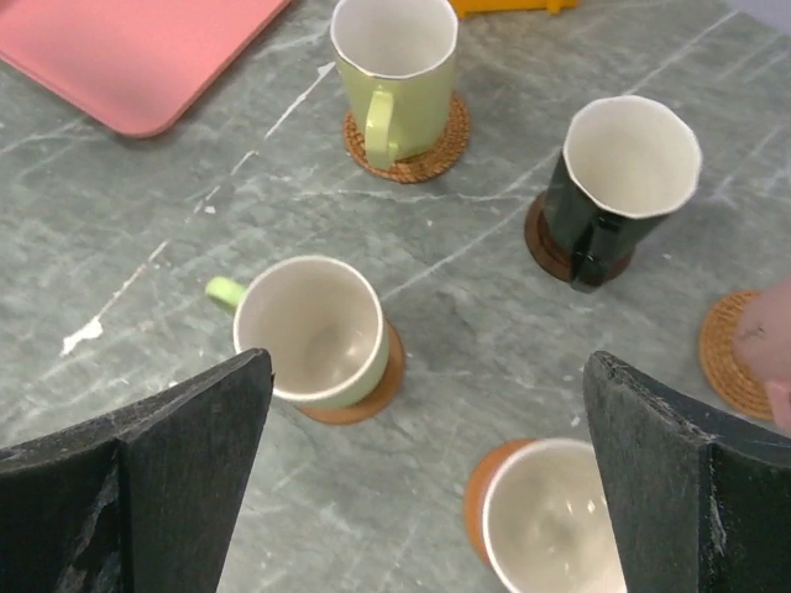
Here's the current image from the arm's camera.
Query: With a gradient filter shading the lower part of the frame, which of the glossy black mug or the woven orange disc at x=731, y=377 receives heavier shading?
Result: the woven orange disc
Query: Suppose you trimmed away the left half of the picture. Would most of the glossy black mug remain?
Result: yes
